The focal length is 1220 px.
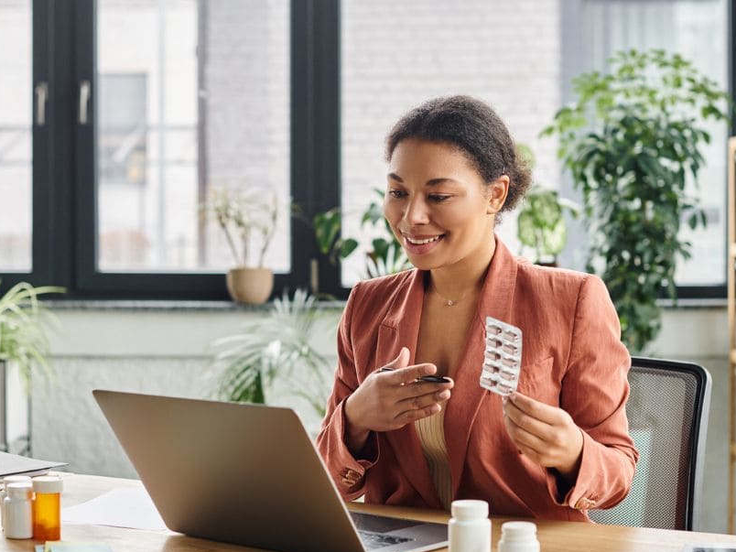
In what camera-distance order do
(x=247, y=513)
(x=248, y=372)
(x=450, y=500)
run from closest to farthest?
1. (x=247, y=513)
2. (x=450, y=500)
3. (x=248, y=372)

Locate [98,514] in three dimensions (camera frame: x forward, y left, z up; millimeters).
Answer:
(1783, 395, -348)

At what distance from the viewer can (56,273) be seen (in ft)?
14.0

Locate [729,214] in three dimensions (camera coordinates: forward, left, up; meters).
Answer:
(3.98, -1.18, 0.20)

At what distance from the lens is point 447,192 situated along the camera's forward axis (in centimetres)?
200

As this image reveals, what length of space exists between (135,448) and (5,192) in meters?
2.92

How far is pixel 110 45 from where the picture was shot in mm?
4256

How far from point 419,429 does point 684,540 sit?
0.48m

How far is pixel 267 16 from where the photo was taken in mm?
4235

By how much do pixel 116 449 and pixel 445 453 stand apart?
2.37 metres

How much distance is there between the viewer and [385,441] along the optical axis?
1.97 meters

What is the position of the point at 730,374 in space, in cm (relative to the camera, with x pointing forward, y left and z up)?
(397, -118, -32)

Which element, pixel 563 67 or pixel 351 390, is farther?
pixel 563 67

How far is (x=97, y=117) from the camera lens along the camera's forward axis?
4.25 m

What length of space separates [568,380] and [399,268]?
73.9 inches

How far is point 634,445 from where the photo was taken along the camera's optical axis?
2.01 m

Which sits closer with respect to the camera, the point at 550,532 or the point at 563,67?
the point at 550,532

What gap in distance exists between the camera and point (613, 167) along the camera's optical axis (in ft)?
12.0

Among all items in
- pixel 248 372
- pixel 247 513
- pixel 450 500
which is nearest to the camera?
pixel 247 513

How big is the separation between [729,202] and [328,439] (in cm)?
240

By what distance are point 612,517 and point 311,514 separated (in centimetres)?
80

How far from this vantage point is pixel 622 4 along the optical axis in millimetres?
4193

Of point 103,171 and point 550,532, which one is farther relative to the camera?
point 103,171
